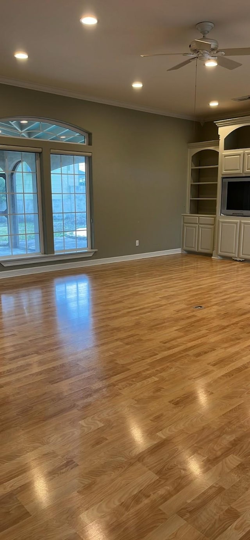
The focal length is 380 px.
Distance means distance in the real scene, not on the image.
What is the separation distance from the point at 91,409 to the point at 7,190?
175 inches

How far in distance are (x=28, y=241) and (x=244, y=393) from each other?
4.66 meters

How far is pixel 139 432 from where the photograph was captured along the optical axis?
205 cm

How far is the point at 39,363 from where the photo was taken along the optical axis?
9.53ft

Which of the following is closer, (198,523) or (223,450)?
(198,523)

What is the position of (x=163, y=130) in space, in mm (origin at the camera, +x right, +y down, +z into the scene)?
(799, -2883, 7840)

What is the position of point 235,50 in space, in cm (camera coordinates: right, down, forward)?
(100, -200, 346)

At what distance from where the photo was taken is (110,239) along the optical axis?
725 cm

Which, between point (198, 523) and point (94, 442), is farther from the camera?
point (94, 442)

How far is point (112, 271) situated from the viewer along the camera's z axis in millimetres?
6453

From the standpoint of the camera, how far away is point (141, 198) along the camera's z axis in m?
7.64

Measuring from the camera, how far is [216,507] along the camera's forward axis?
1.55 metres

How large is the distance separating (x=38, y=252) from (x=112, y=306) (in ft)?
8.29

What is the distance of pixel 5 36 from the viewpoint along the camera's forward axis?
12.9 ft

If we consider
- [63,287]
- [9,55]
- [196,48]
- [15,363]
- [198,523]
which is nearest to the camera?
[198,523]

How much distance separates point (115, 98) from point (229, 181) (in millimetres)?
2614

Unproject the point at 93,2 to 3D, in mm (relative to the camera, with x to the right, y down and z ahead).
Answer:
(-268, -2277, 3244)

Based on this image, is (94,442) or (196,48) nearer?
(94,442)

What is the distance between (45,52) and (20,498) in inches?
176

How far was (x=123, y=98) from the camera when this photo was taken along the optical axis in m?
6.62

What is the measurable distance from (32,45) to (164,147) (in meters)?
4.18

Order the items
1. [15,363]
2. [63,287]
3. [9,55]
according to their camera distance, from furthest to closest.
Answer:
[63,287]
[9,55]
[15,363]

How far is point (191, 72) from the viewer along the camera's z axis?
5.03m
